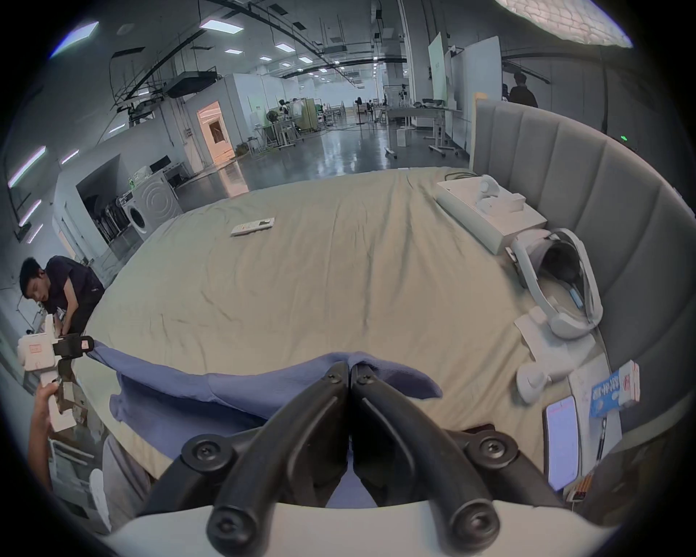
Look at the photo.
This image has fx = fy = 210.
Depth estimate for point x=219, y=368, please. Report lengths in centimeters.
About 31 cm.
At what distance from the camera does point x=208, y=293 appear, in centimeters?
Approximately 45 cm.
Please determine how far apart point x=191, y=214 and point x=208, y=293 are. Report lengths in centimeters.
Roughly 84 cm.
What is the depth value of point x=189, y=182, in centimeters?
That's 489 cm.
Point x=191, y=214 is less than 60 cm from camera, true?
no
What's the distance from my viewpoint to point x=443, y=251, in centimeters?
43 cm or so.
Which is at a greater distance from the camera, point x=390, y=145 or point x=346, y=125?
Point x=346, y=125 is the more distant one.
